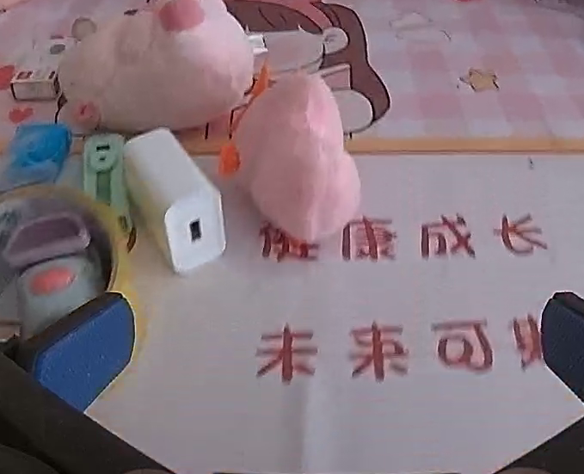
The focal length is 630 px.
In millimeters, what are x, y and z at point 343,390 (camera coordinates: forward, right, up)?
(248, 20, -61)

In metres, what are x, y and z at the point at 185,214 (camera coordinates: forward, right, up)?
(0.266, -0.044, 0.009)

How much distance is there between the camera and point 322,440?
0.764 feet

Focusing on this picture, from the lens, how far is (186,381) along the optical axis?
251 millimetres

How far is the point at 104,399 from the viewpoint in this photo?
0.801 ft

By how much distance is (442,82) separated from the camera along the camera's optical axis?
394 mm

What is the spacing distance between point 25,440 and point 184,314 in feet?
0.68

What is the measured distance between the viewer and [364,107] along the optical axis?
37.4 cm

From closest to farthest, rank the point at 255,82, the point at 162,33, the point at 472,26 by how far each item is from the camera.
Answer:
the point at 162,33
the point at 255,82
the point at 472,26

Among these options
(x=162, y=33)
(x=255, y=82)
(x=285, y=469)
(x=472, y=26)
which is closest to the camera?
(x=285, y=469)

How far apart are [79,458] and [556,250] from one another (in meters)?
0.28

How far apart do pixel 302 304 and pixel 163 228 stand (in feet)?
0.22

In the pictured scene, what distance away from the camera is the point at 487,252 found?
0.965 feet

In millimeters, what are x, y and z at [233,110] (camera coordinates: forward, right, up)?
(373, -35, 74)

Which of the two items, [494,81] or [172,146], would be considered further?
[494,81]

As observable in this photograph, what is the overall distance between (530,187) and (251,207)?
0.482 ft

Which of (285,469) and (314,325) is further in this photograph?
(314,325)

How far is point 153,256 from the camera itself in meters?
0.30

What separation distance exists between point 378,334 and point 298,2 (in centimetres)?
30.4

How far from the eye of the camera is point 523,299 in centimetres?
27.4

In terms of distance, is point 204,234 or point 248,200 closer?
point 204,234

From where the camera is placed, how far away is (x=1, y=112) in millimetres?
376

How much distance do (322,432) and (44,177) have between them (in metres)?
0.19
